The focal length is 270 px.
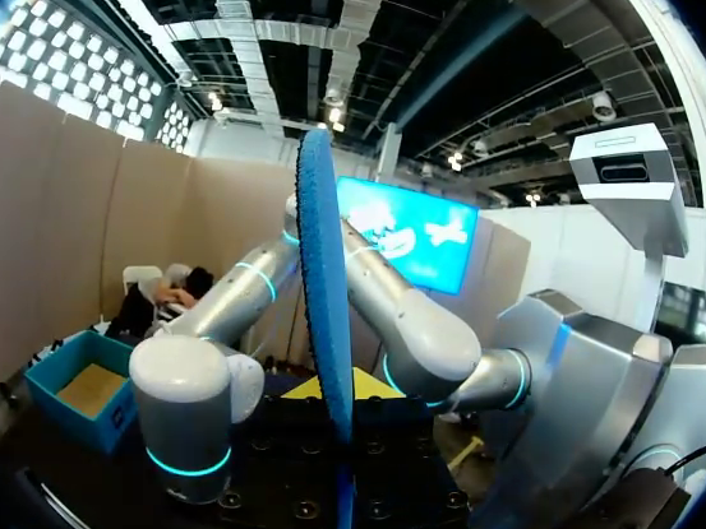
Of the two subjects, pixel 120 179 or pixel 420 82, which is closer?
pixel 120 179

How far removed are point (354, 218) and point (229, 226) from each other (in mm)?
1244

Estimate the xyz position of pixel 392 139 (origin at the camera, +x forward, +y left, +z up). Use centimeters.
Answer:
(607.3, -98.3, 306.2)

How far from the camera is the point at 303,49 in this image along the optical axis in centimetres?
380.8

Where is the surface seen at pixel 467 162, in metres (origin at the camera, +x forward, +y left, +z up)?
(6.540, -3.151, 2.786)

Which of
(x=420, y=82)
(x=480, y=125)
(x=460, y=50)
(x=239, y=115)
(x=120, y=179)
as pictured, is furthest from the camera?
(x=239, y=115)

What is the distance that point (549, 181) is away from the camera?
5232 millimetres

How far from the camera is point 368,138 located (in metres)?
6.968

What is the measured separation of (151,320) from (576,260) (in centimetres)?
399.3

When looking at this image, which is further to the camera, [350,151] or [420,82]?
[350,151]

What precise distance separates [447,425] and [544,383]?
2187mm

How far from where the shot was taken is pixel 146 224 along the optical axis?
201.4 cm

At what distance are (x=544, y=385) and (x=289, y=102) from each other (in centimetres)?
722.2

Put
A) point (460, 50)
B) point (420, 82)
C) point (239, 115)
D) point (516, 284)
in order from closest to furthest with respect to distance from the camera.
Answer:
point (516, 284)
point (460, 50)
point (420, 82)
point (239, 115)

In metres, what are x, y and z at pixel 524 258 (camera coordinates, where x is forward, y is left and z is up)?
(2.555, -1.891, 0.073)

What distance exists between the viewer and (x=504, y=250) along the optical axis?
2409mm

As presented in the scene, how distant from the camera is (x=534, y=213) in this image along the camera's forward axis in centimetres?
280.2

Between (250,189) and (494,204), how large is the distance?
23.888 feet

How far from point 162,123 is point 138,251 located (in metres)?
5.369

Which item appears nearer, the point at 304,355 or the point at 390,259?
the point at 390,259

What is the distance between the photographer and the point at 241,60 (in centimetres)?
357.7

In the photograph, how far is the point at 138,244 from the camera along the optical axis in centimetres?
197.6

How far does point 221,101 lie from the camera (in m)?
5.789
